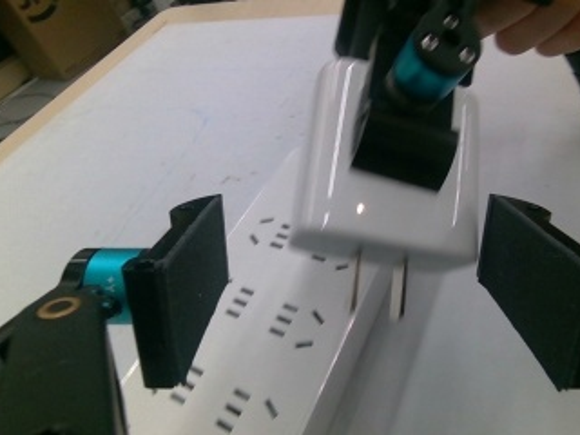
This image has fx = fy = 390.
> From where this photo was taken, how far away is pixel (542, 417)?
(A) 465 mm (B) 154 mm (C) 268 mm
B
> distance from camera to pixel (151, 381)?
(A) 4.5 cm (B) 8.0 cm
B
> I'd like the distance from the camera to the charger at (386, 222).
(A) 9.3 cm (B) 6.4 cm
A
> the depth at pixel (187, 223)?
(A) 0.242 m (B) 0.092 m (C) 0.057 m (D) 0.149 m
B
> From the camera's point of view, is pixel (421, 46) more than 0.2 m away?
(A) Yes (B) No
B
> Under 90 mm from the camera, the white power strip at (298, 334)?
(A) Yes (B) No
B
